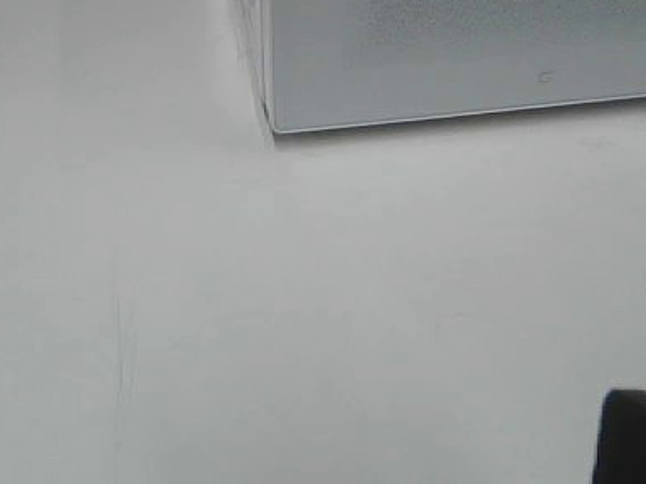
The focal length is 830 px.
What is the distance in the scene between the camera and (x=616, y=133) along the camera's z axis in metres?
0.550

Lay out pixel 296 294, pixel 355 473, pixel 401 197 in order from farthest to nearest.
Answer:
1. pixel 401 197
2. pixel 296 294
3. pixel 355 473

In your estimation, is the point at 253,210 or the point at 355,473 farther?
the point at 253,210

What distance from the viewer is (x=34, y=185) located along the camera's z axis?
515mm

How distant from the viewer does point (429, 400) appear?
410 mm

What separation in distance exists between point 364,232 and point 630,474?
0.377 m

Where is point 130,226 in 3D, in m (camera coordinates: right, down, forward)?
(-0.115, -0.010, 0.491)

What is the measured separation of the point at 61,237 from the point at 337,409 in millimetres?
198

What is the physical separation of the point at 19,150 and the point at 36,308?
5.47 inches

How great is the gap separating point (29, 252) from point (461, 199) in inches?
10.18

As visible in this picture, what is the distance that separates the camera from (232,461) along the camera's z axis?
38.6 cm

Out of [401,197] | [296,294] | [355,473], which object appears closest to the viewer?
[355,473]

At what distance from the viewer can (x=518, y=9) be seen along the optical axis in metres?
0.495

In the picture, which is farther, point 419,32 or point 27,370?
point 419,32

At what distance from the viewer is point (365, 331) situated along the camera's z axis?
439mm

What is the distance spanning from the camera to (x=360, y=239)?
1.591 ft

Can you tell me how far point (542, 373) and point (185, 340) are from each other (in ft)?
0.599

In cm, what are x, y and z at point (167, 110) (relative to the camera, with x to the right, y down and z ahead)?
(-10.7, -9.1, 56.8)

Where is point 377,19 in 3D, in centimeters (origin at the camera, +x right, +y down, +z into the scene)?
(3.1, -12.7, 47.9)

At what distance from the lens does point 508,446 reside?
395 mm

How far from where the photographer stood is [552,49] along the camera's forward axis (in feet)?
1.708

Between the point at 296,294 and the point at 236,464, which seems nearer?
the point at 236,464

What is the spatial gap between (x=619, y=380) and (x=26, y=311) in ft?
1.019
